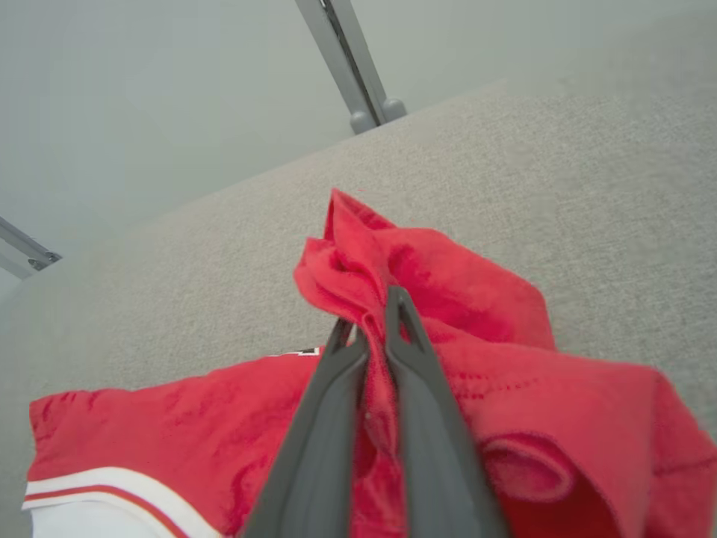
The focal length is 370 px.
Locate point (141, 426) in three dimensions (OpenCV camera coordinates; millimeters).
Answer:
(-127, 93, 215)

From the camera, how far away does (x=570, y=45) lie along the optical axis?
0.614 meters

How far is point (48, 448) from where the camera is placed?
230mm

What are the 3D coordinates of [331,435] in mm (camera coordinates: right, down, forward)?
(-5, 29, 64)

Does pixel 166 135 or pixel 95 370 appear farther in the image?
pixel 166 135

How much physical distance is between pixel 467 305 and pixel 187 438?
165 mm

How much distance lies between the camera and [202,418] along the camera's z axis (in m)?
0.202

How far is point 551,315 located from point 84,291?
0.466 m

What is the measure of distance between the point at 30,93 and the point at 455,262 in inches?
38.25

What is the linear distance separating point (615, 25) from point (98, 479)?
0.866 meters

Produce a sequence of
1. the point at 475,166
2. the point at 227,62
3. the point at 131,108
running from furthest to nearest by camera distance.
the point at 131,108 → the point at 227,62 → the point at 475,166

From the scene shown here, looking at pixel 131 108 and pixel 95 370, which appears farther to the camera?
pixel 131 108

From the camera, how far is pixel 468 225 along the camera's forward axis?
23.0 centimetres

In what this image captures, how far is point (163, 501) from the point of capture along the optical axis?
0.594 ft

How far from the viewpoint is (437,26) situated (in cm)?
61.4

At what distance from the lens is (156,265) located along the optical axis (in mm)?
374

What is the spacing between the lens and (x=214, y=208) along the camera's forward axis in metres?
0.415

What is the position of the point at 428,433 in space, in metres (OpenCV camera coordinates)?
(0.012, 0.028, 0.062)

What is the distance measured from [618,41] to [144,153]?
34.34 inches

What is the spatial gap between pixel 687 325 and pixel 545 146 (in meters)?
0.148

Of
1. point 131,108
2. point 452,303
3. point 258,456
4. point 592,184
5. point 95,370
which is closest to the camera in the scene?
point 452,303

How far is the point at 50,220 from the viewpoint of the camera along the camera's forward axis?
0.966m

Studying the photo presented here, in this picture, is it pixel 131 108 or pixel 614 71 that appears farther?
pixel 131 108
